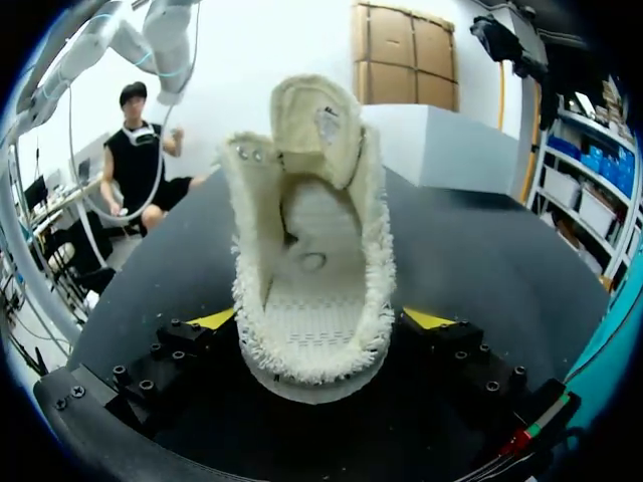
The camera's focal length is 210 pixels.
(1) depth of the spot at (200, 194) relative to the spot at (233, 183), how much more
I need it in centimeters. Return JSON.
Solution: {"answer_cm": 20.4}
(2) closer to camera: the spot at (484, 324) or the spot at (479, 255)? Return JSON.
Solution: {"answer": "spot at (484, 324)"}
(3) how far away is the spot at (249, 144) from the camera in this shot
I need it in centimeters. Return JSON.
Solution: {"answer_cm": 13.6}
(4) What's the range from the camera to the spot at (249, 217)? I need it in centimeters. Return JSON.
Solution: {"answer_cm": 10.4}
